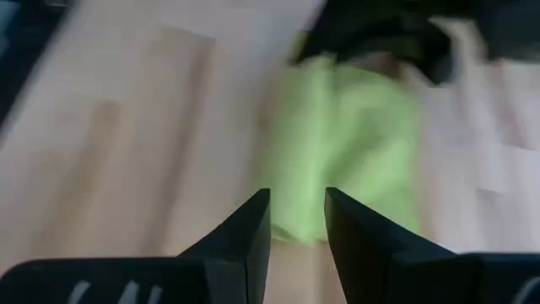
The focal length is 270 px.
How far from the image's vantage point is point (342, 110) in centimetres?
21.0

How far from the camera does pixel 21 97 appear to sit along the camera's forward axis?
0.15 metres

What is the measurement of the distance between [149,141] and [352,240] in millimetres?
135

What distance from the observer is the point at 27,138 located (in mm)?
147

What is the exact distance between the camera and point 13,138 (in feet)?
0.48

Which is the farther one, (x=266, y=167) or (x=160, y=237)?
(x=266, y=167)

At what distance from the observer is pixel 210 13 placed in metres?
0.21

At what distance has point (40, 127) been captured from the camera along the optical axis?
151mm

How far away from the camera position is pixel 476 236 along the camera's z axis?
0.21 meters

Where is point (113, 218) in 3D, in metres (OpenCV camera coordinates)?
(-0.085, 0.035, 0.146)

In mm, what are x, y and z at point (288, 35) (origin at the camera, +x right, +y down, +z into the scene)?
(14, -98, 228)

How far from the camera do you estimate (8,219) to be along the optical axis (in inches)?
5.22

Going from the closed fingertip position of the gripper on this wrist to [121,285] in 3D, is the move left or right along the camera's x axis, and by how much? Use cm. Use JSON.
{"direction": "left", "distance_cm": 3.0}

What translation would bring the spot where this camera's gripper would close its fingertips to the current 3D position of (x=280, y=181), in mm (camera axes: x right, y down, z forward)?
(-5, -1, 60)

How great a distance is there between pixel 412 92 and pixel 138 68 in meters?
0.23

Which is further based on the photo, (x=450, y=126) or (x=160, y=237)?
(x=450, y=126)

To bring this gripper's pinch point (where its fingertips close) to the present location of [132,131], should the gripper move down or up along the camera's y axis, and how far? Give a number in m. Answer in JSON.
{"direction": "up", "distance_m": 0.032}

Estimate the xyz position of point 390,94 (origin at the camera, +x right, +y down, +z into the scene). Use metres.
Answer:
(0.099, -0.049, 0.226)

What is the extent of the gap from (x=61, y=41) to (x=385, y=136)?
0.23 m

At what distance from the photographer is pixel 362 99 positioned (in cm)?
21.6

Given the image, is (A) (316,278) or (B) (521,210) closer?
(A) (316,278)

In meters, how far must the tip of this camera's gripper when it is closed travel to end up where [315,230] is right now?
0.07

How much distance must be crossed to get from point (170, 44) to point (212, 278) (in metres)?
0.19

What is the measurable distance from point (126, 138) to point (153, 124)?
0.057 feet

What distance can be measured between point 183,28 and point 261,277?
187mm

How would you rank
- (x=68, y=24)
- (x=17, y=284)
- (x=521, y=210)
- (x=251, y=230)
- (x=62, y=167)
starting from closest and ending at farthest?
(x=17, y=284) < (x=251, y=230) < (x=62, y=167) < (x=68, y=24) < (x=521, y=210)

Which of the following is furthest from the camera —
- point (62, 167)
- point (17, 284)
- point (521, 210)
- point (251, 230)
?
point (521, 210)
